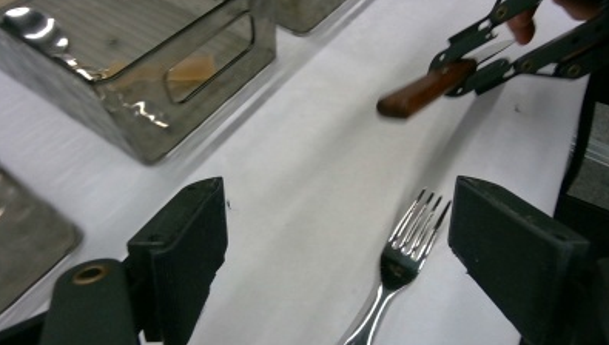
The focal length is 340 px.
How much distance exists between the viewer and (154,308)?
0.069 meters

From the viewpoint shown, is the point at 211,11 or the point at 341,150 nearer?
the point at 211,11

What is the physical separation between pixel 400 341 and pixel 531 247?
0.132 metres

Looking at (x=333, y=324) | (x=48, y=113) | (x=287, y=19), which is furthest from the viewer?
(x=287, y=19)

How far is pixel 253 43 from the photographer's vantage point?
0.258 metres

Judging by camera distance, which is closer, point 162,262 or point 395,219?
point 162,262

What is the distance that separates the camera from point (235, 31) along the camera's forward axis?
0.254m

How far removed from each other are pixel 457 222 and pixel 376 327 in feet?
0.361

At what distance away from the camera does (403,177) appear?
0.767ft

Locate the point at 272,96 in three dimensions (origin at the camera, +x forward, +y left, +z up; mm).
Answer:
(273, 26, 62)

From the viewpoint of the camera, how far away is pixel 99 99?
0.590 feet

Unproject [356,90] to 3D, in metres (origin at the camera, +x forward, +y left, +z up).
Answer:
(0.281, -0.044, 0.069)

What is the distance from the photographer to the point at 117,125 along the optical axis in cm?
19.8

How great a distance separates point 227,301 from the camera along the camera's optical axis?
0.612 feet

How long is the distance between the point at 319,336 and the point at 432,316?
64 millimetres

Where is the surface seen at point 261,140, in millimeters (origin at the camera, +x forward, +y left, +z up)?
(248, 32, 23)

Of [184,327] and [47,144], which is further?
[47,144]

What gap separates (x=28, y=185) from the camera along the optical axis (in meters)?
0.221

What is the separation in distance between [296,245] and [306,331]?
49mm

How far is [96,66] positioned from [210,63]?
0.102 metres

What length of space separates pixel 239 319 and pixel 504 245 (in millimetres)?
147

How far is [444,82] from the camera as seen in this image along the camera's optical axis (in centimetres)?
19.1

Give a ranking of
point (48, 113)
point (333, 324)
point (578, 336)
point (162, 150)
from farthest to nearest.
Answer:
point (48, 113), point (162, 150), point (333, 324), point (578, 336)
